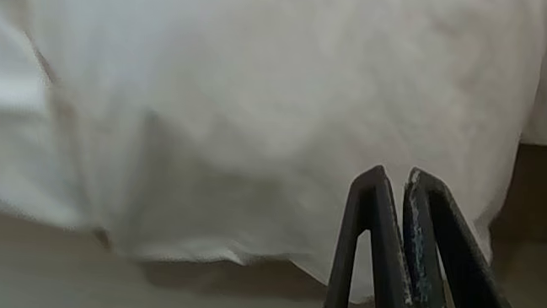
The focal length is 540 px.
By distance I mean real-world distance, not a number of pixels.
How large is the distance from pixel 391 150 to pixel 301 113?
0.254 feet

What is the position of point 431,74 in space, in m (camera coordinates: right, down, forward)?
(0.121, -0.061, 0.409)

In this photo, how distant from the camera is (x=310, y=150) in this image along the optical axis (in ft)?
1.45

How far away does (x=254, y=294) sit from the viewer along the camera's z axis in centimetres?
84.5

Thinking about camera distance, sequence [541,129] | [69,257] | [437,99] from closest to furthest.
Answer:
[437,99], [541,129], [69,257]

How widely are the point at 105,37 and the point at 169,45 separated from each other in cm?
5.8

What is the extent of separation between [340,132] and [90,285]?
2.050ft

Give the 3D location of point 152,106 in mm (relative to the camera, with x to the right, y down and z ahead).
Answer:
(-94, -37, 466)

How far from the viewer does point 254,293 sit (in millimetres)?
848

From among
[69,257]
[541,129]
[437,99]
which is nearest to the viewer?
[437,99]

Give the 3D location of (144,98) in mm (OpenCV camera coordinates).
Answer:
(-101, -43, 466)

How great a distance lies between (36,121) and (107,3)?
0.443 ft

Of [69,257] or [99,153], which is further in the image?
[69,257]

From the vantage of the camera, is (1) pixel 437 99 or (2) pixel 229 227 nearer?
(1) pixel 437 99

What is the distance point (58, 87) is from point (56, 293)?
1.604 feet

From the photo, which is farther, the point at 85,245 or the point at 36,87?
the point at 85,245

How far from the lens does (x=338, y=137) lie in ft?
1.42

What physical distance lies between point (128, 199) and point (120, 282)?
400 millimetres

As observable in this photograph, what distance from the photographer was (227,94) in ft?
1.46

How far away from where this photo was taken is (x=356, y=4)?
403mm

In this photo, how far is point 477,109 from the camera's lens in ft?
1.39

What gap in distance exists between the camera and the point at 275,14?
418mm

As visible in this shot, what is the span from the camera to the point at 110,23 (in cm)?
46.1
